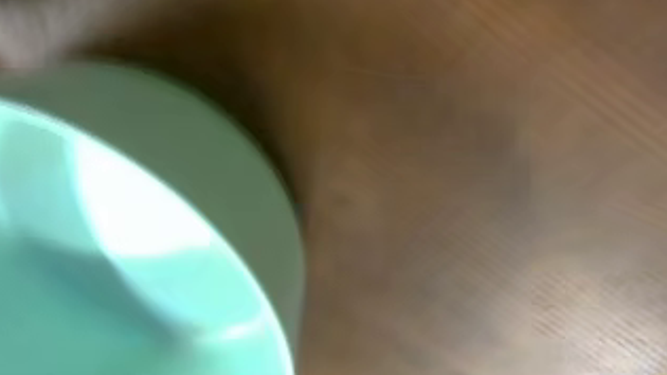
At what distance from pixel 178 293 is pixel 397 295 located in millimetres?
71

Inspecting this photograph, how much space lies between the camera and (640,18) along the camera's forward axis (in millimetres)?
148

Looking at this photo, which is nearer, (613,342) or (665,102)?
(665,102)

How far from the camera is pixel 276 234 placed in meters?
0.172

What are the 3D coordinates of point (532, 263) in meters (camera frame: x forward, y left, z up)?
(0.186, -0.055, -0.021)

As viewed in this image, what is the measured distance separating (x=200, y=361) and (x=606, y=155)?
0.140 meters

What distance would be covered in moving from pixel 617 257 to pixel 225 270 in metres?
0.114

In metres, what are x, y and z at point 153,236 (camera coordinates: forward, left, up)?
(0.216, 0.054, -0.015)

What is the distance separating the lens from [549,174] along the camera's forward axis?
172 mm

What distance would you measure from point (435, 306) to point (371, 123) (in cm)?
6.0

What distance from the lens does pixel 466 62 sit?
164 millimetres

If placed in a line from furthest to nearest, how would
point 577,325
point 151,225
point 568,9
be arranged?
point 151,225 → point 577,325 → point 568,9

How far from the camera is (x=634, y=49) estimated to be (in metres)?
0.151

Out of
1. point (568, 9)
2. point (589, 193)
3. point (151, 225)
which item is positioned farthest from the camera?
point (151, 225)

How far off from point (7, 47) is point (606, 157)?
0.165 metres

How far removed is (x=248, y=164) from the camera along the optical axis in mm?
177

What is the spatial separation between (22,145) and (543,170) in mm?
147

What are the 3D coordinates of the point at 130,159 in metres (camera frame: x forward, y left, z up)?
(0.136, 0.038, 0.005)

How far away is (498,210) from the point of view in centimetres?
18.1

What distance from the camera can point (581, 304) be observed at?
0.618 feet

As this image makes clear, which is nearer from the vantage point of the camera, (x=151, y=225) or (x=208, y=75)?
(x=208, y=75)

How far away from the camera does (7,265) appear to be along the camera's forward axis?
223 mm

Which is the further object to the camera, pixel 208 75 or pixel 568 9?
pixel 208 75
